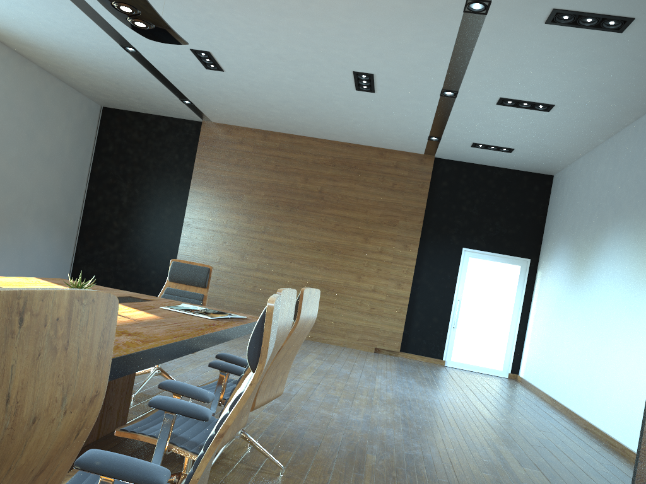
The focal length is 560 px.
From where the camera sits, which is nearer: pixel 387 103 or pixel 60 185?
pixel 387 103

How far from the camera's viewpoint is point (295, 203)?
10.4 m

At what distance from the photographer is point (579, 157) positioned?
863 cm

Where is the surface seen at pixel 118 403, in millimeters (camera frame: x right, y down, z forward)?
(-1293, 855, 3529)

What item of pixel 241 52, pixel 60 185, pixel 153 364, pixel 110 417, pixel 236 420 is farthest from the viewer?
pixel 60 185

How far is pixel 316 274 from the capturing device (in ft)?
33.8

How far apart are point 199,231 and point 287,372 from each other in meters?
7.45

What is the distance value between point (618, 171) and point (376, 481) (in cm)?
544

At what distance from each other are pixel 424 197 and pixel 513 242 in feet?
5.83

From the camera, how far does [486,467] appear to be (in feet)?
13.8

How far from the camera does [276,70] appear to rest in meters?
7.22

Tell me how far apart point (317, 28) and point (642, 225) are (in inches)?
159

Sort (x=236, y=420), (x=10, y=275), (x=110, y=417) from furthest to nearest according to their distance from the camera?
(x=10, y=275) > (x=110, y=417) > (x=236, y=420)

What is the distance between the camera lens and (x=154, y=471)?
134 cm

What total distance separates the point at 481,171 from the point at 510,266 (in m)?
1.80

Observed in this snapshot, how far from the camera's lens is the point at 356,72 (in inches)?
266

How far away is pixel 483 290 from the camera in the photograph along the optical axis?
397 inches

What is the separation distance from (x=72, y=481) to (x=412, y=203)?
8916mm

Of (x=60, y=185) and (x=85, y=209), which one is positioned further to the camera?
(x=85, y=209)

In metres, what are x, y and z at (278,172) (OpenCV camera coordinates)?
(-0.83, -1.77, 10.45)

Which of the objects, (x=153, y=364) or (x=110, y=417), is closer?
(x=153, y=364)

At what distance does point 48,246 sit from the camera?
33.2 ft

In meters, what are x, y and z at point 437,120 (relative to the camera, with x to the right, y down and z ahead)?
(1.66, -2.13, 8.09)
